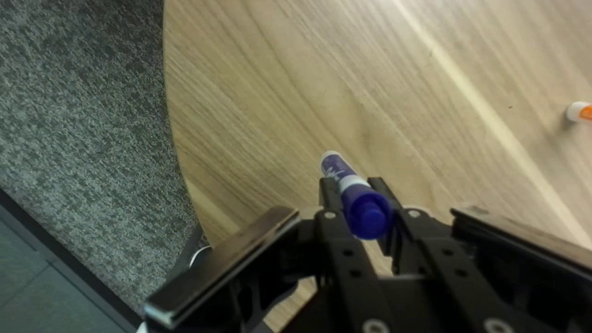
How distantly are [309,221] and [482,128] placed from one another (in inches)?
10.29

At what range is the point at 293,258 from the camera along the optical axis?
0.119 metres

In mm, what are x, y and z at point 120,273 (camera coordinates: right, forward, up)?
(-625, 1205, -376)

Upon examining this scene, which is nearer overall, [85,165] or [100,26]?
[100,26]

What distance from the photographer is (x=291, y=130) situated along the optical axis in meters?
0.328

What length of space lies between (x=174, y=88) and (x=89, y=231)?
1.058m

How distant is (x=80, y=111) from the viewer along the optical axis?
100.5 cm

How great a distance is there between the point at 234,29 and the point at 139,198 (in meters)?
0.946

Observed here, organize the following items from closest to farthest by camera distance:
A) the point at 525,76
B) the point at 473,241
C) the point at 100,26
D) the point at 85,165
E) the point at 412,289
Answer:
the point at 412,289 → the point at 473,241 → the point at 525,76 → the point at 100,26 → the point at 85,165

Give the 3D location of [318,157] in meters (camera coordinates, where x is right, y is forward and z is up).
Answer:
(0.022, 0.337, 0.010)

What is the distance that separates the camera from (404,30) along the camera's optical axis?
30.0 centimetres

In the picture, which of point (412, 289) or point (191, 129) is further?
point (191, 129)

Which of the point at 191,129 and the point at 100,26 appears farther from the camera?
the point at 100,26

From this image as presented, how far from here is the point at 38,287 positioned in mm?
1171

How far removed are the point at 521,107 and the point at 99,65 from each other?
40.39 inches

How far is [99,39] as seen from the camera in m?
0.932

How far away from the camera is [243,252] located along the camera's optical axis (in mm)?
104

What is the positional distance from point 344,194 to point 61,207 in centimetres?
126.5

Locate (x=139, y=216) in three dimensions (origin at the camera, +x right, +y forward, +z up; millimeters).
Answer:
(-523, 1125, -163)

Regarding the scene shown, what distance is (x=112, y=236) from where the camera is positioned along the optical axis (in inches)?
45.44

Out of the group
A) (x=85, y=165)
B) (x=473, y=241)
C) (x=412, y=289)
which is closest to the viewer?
(x=412, y=289)

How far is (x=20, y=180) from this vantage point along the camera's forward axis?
1.091 metres

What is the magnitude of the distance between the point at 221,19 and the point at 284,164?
0.144m
